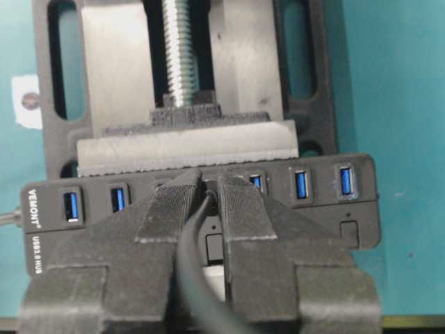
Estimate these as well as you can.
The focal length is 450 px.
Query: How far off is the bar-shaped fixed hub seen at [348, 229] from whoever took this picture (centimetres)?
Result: 20.8
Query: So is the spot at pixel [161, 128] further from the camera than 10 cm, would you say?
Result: yes
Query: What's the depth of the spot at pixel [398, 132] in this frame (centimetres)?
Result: 26.5
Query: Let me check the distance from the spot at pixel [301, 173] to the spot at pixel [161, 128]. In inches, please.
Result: 2.7
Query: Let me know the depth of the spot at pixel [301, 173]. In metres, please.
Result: 0.209
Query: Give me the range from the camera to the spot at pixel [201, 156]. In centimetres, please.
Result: 20.8
